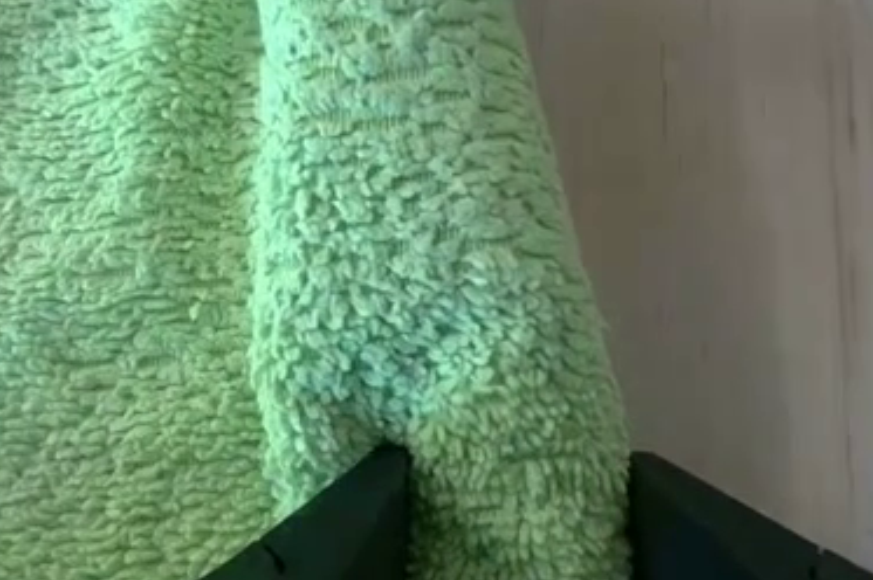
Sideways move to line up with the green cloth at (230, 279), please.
4.7 centimeters left
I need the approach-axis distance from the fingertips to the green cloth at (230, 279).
About 2.3 centimeters
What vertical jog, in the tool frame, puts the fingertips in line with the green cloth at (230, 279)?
2.5 centimeters up
